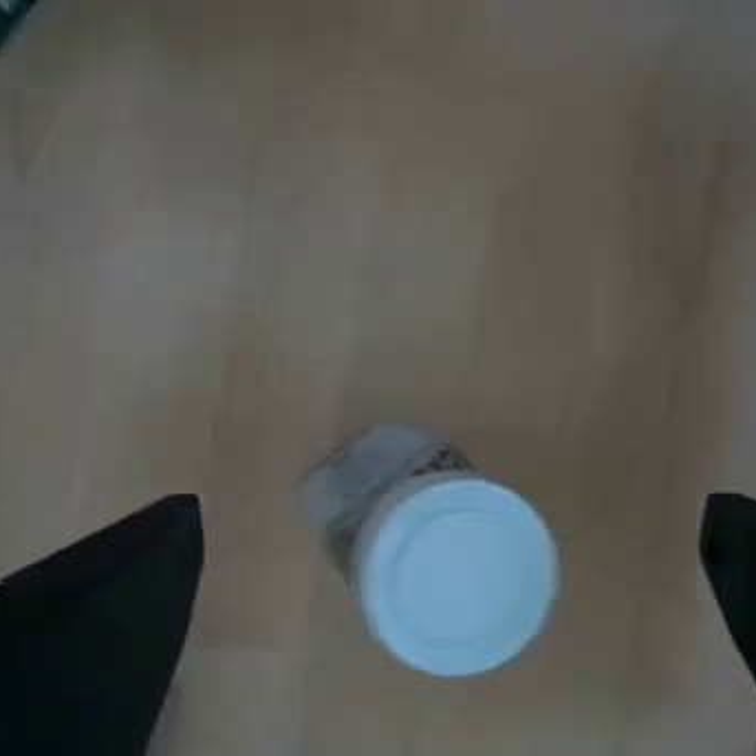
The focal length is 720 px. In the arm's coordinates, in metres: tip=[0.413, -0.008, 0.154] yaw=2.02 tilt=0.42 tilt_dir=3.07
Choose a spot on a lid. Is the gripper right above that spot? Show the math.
Lid: at (459, 569)
Where the gripper would land: (324, 452)
Gap right in the image ~ 0.017 m
Gap up in the image ~ -0.020 m
Image right, in the arm's axes = (cos(yaw), sin(yaw)) = (cos(2.02), sin(2.02)) = (-0.434, 0.901)
Image up, in the arm's axes = (-sin(yaw), cos(yaw)) = (-0.901, -0.434)
Move = gap right * image right + gap up * image up = 0.017 * (-0.434, 0.901) + (-0.020) * (-0.901, -0.434) = (0.011, 0.024) m
New position = tip + move = (0.413, -0.008) + (0.011, 0.024) = (0.424, 0.016) m
Length of the move = sqrt(0.011**2 + 0.024**2) = 0.026 m
Lined up (within 0.02 m)? 0.026 >= 0.02, so no
